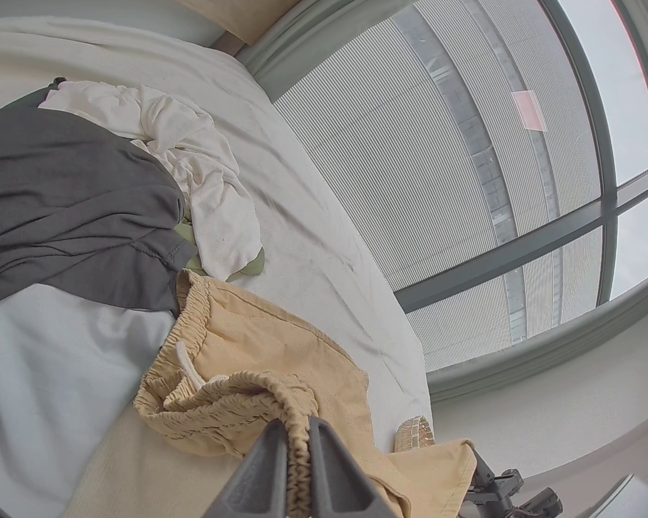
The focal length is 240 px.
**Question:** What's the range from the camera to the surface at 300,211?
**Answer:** 59.6 centimeters

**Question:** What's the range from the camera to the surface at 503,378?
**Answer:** 153.0 centimeters

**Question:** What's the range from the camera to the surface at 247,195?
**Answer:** 37.1 centimeters

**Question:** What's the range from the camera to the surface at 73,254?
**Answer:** 11.5 centimeters

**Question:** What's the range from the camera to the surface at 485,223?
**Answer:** 129.6 centimeters

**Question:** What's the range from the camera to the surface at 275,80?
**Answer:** 92.5 centimeters

